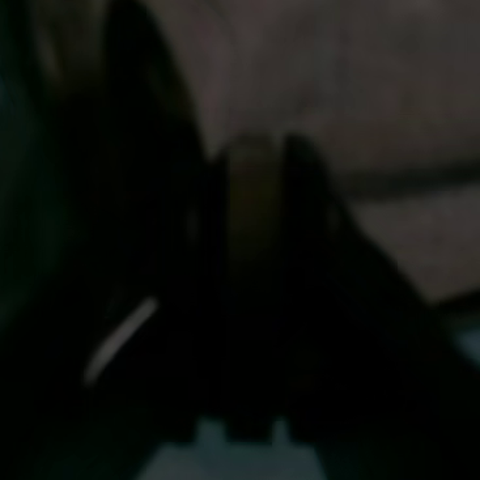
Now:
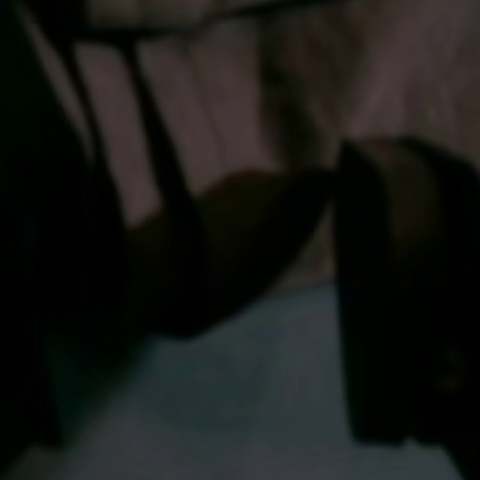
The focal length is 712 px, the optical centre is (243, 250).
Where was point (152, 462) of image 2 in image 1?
out of view
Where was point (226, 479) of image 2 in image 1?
out of view
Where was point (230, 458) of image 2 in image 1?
out of view
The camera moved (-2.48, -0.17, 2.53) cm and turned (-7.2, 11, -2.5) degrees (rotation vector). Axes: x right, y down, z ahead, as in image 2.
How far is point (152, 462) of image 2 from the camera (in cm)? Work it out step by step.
Same point in image 1: out of view, so can't triangulate
Depth ≈ 12.6 cm
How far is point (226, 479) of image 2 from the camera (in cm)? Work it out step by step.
Same point in image 1: out of view, so can't triangulate
Depth ≈ 13.2 cm
